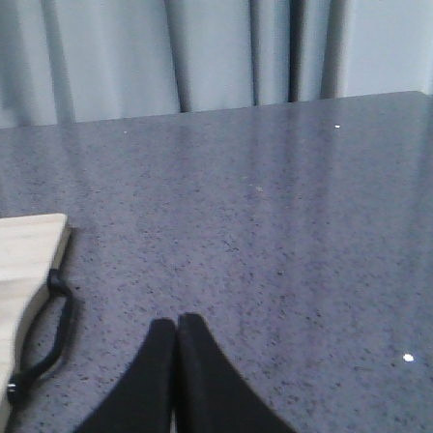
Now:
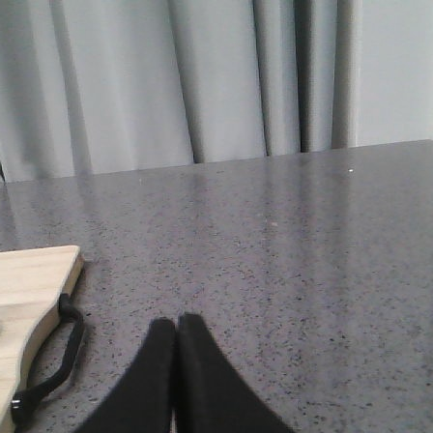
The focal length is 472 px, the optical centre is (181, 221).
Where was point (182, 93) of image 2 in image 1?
[168, 38]
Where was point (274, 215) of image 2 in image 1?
[260, 178]
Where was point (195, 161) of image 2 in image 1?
[182, 110]
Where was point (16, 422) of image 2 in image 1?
[13, 404]
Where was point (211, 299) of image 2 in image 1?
[196, 273]
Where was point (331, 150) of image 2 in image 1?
[319, 100]
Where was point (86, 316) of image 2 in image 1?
[75, 290]
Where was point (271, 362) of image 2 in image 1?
[251, 341]
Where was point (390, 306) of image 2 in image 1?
[365, 284]
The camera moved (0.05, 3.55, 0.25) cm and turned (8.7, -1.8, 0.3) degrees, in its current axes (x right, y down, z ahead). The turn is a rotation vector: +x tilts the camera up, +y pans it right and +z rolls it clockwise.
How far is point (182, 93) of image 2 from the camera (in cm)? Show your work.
Match in image 1: (168, 38)
Lens distortion: small
With the camera's turn undone = (168, 38) rotated by (-8.7, 1.8, -0.3) degrees = (182, 117)
Parallax in y = 117 - 93 = 24 px
Pixels from centre = 117 - 221 = -104 px
Depth = (focal length × move down - pixels from centre × move ahead) / parallax = (472 × 3.55 - (-104) × 0.25) / 24 = (1675.6 - (-26)) / 24 = 1701.6 / 24 = 70.9 cm
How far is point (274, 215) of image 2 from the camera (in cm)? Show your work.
Match in image 1: (260, 178)
Lens distortion: small
With the camera's turn undone = (260, 178) rotated by (-8.7, 1.8, -0.3) degrees = (275, 249)
Parallax in y = 249 - 215 = 34 px
Pixels from centre = 249 - 221 = 28 px
Depth = (focal length × move down - pixels from centre × move ahead) / parallax = (472 × 3.55 - 28 × 0.25) / 34 = (1675.6 - 7) / 34 = 1668.6 / 34 = 49.1 cm
